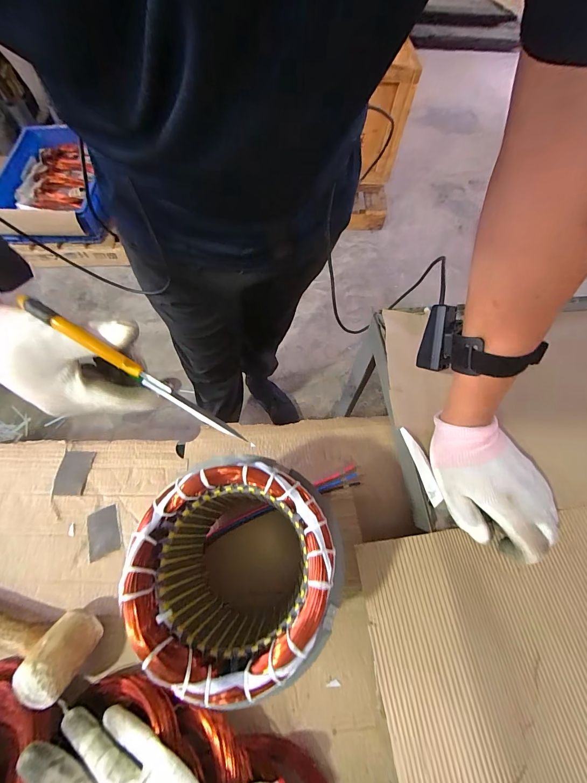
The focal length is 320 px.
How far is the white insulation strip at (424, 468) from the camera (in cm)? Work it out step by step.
Edges: (403, 427), (437, 508)
Real span ≈ 9.5 cm
Span in pixels = √((437 − 403)² + (508 − 427)²) = 88 px
Distance from the camera = focal length × real span / span in pixels = 320 × 9.5 / 88 = 34.5 cm
